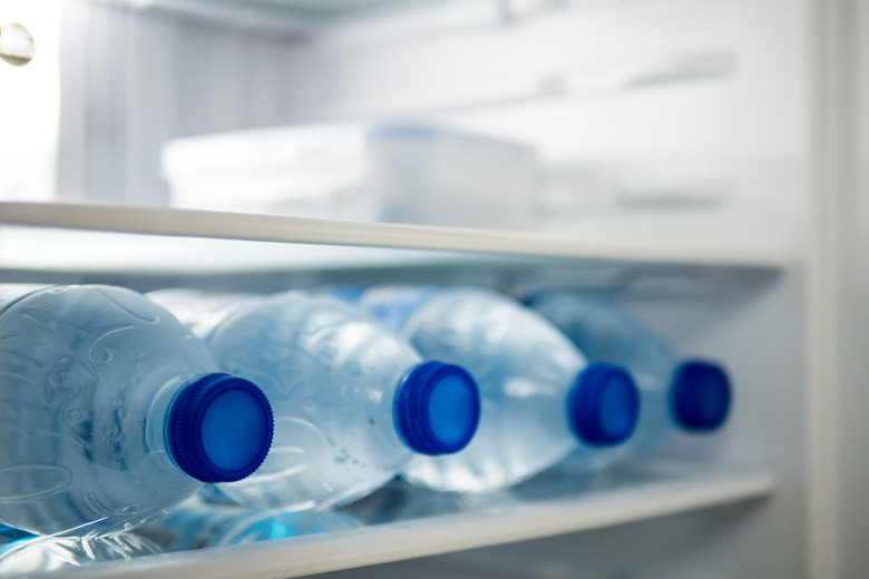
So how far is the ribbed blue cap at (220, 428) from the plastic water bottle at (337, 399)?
64 mm
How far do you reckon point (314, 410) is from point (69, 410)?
89 mm
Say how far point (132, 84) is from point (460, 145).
200 mm
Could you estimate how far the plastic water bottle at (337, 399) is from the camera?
497 mm
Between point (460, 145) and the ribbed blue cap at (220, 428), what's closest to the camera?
the ribbed blue cap at (220, 428)
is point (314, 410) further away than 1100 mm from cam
no
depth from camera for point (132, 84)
741 mm
